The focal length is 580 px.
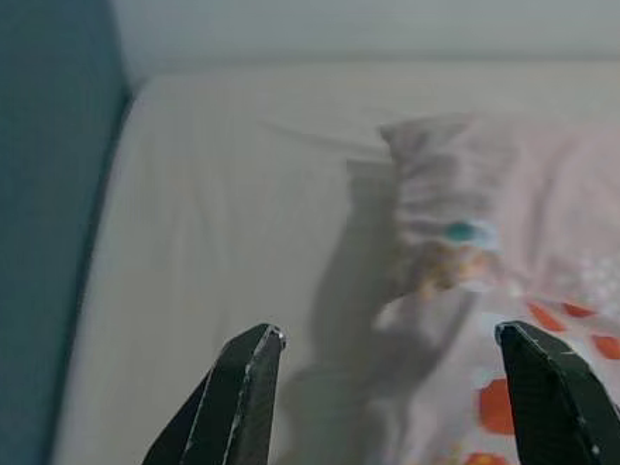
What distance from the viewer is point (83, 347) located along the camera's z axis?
18.99 inches

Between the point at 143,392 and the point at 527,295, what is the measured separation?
0.975 ft

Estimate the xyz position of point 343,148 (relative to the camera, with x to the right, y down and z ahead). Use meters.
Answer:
(0.042, -0.104, 0.716)

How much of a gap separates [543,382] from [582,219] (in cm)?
34.6

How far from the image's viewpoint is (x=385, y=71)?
33.68 inches

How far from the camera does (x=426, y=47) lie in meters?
0.867

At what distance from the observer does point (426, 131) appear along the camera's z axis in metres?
0.561

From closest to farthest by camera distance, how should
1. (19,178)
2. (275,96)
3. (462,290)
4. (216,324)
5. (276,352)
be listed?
(276,352) < (462,290) < (19,178) < (216,324) < (275,96)

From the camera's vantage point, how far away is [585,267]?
0.363 metres

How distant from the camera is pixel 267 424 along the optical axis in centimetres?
9.9

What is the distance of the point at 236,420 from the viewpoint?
3.12 inches

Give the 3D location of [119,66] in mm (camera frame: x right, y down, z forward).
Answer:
(-244, -213, 761)

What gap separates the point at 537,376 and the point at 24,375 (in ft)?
1.274

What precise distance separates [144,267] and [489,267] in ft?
1.089

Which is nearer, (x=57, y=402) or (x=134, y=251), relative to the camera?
(x=57, y=402)

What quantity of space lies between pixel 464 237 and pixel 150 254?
1.039ft

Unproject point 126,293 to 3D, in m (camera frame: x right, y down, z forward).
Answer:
(-0.164, 0.055, 0.526)

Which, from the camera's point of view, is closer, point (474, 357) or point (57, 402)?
point (474, 357)

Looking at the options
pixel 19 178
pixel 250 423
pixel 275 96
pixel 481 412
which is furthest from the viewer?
pixel 275 96

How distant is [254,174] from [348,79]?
26.3 cm

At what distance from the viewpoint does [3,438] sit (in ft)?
1.171

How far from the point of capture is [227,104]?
0.788m
